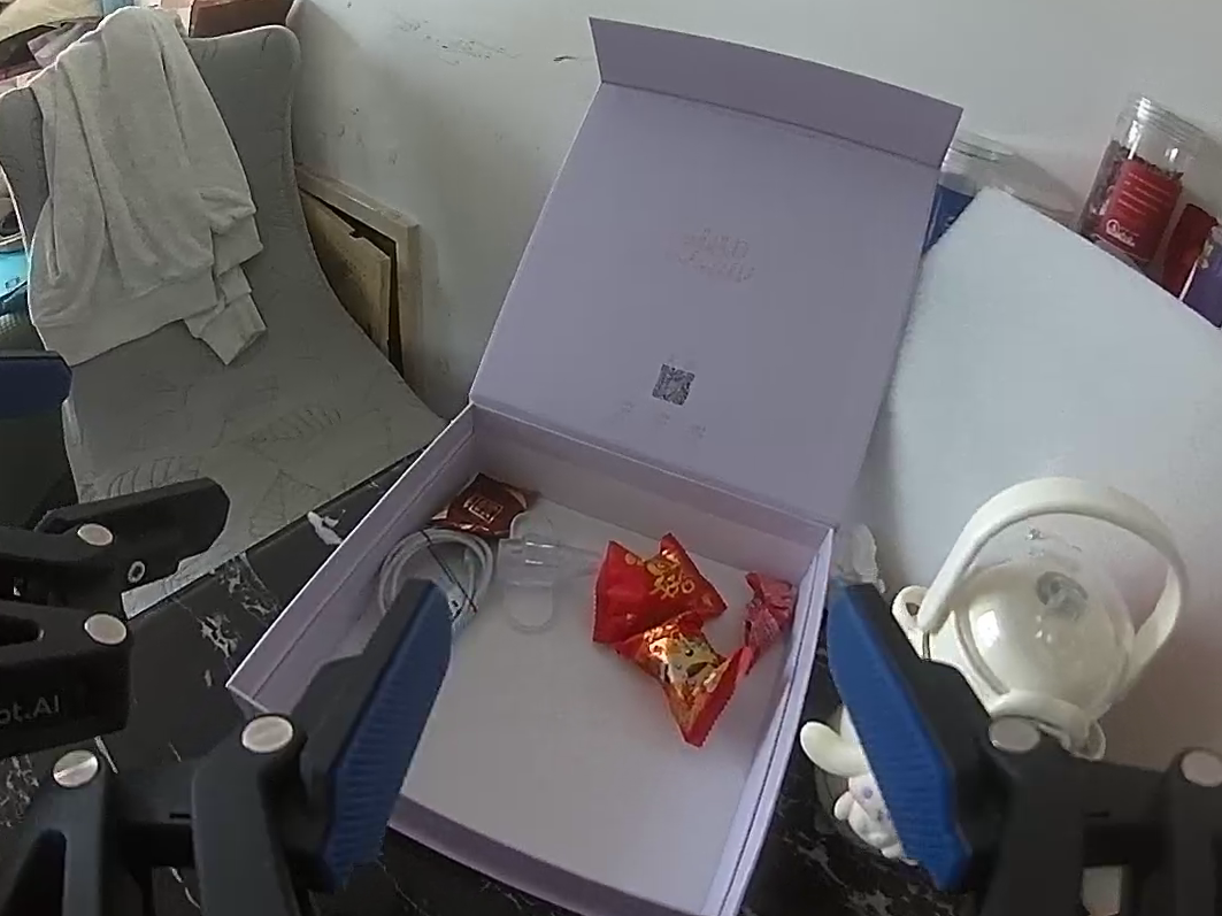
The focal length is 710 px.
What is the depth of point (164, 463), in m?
0.726
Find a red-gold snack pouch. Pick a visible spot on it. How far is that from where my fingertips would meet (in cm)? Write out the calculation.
Where the fingertips would meet: pixel (641, 599), depth: about 12.9 cm
Red-gold snack pouch: pixel (638, 592), depth: about 35.2 cm
Ahead = object depth - fingertip depth = 35.2 - 12.9 = 22.3 cm
Right of the fingertips: about 0.0 cm
Down from the fingertips: about 5.9 cm
Straight-line distance = sqrt(ahead^2 + right^2 + down^2) = sqrt(22.3^2 + 0.0^2 + 5.9^2) = 23.1 cm
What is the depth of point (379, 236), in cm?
96.7
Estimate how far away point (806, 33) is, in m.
0.493
